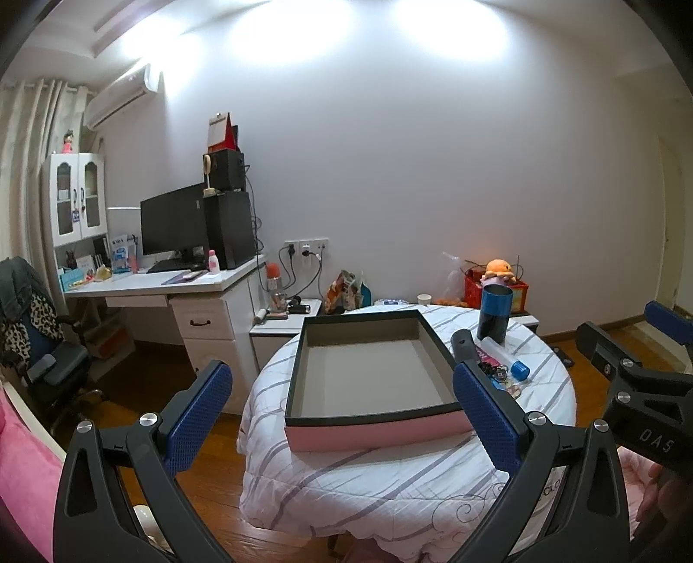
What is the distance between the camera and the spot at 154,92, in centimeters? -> Maybe 118.1cm.
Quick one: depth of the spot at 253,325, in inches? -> 50.1in or so.
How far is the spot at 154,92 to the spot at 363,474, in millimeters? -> Close to 2280mm.
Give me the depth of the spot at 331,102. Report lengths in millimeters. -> 1200mm.
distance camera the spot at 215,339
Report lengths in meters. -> About 1.070m from the camera.
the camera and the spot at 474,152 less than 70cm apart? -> no
